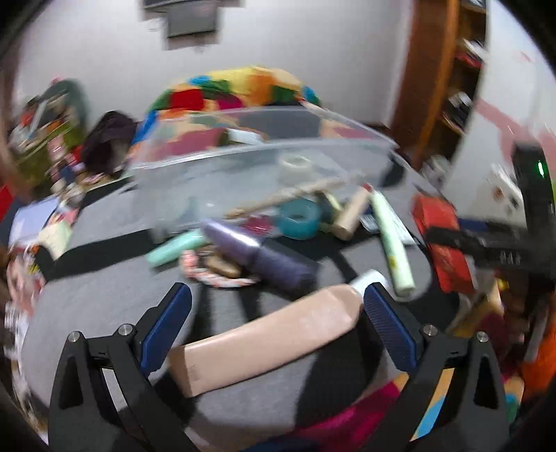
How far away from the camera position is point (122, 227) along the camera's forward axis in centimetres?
18.0

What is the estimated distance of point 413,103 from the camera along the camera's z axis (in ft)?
5.356

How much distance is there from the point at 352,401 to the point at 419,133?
2379mm

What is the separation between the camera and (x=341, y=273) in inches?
6.19

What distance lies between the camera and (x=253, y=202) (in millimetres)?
185

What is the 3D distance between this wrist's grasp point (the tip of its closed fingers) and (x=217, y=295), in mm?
46

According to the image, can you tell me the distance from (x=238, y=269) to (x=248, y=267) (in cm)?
1.4

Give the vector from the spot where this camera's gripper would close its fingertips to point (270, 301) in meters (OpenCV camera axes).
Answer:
(-0.005, 0.017, 0.008)

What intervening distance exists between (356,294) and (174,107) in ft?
2.759

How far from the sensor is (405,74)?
156.1cm

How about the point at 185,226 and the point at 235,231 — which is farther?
the point at 185,226

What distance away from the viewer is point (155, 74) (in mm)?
1120

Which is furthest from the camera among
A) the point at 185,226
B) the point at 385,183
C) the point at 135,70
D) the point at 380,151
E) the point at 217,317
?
the point at 135,70

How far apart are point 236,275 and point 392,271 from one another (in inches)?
4.74

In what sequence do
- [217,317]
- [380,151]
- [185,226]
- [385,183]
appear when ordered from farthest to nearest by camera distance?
[385,183]
[380,151]
[185,226]
[217,317]

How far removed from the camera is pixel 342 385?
0.307 feet

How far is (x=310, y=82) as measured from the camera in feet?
5.340

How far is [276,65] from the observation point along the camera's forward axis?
1428 millimetres

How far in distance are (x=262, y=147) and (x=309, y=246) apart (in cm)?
9.0

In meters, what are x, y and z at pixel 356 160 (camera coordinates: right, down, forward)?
(0.079, -0.065, 0.199)

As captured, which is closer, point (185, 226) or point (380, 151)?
point (185, 226)

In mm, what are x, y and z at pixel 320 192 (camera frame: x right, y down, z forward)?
(40, -30, 197)

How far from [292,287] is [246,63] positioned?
1.812m

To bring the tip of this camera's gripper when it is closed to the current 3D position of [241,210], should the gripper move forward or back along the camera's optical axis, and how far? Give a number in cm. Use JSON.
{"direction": "forward", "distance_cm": 5.2}

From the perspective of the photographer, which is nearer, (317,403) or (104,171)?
(317,403)

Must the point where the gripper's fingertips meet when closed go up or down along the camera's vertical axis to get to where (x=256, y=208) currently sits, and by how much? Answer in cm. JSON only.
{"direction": "up", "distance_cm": 4.9}

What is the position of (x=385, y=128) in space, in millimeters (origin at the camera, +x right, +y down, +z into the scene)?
(1306, -1178, 2189)
